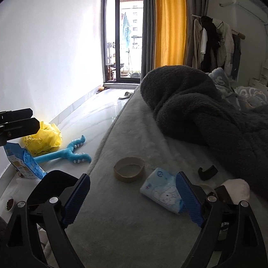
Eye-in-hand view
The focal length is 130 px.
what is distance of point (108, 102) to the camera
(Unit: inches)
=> about 63.9 in
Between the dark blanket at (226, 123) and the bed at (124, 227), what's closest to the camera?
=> the bed
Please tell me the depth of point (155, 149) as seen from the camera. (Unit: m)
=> about 0.276 m
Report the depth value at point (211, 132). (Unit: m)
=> about 0.226 m
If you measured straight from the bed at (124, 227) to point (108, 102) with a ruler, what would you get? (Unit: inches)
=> about 63.6 in
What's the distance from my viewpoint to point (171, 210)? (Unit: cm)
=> about 15.3 cm
